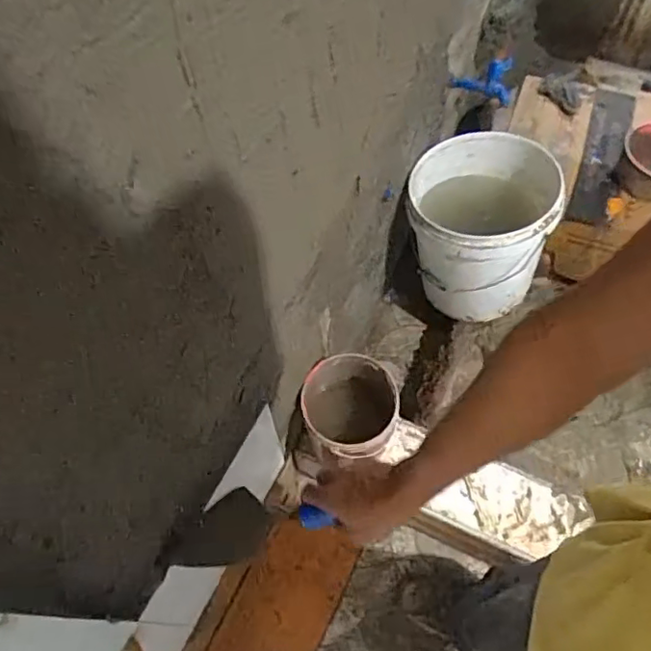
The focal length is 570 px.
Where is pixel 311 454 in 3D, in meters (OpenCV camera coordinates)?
(-0.028, 0.261, 1.160)

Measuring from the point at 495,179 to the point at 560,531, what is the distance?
2.402ft

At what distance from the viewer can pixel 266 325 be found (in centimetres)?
74.5

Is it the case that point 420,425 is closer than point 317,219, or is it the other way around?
point 317,219

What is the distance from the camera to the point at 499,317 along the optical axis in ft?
4.318

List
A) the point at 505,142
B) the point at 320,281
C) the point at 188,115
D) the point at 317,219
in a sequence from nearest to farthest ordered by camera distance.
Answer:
the point at 188,115 < the point at 317,219 < the point at 320,281 < the point at 505,142

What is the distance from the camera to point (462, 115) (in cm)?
143.6

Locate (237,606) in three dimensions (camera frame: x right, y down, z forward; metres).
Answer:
(-0.176, 0.562, 1.145)

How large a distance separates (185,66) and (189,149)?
61mm

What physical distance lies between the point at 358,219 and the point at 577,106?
706 millimetres

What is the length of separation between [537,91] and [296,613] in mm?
1267

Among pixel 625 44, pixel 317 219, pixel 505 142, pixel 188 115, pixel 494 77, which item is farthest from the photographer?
pixel 625 44

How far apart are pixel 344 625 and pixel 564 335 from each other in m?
0.990

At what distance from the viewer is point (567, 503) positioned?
1105mm

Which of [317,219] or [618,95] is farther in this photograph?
[618,95]

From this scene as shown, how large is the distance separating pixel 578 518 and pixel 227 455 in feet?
2.426

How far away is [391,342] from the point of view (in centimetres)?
144.0

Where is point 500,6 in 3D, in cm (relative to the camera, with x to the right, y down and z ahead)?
(38.1, -69.7, 124.8)

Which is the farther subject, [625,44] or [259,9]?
[625,44]

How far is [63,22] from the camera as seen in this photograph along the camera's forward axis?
0.292 meters

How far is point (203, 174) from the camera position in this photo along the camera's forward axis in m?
0.465

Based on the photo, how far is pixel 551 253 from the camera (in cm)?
132.6

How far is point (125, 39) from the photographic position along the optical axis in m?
0.334
